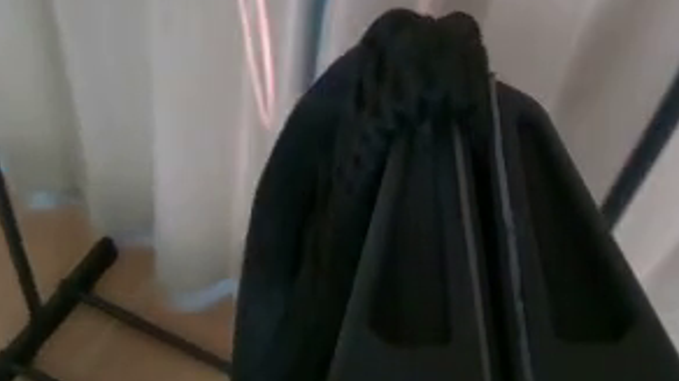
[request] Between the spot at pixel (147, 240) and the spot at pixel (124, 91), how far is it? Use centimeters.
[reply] About 43.2 cm.
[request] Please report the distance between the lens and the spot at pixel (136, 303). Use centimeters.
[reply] About 150.5 cm.
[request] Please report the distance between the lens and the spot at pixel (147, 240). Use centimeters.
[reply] About 155.8 cm.
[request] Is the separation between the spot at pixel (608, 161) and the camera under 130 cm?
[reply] Yes.
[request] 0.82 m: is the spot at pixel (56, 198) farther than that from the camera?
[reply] Yes.
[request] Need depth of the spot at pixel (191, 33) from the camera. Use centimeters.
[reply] About 100.2 cm.
